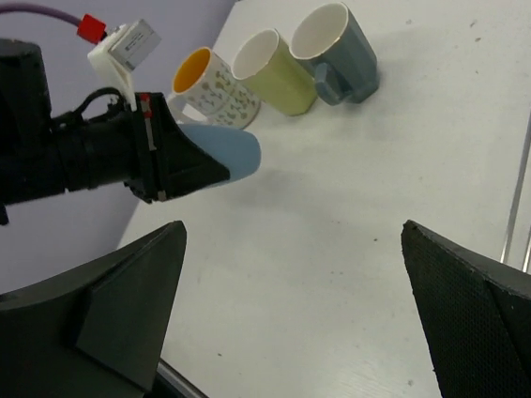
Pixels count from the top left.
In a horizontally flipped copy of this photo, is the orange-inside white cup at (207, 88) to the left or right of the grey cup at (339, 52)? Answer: Right.
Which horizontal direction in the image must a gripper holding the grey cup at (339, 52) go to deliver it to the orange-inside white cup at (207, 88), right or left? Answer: Left.
